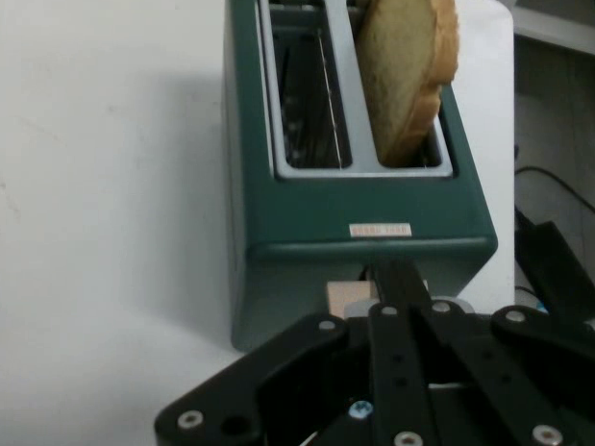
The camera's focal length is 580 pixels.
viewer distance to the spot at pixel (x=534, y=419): 3.9 inches.
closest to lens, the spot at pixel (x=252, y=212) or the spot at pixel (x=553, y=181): The spot at pixel (x=252, y=212).
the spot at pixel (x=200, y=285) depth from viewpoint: 16.9 inches.
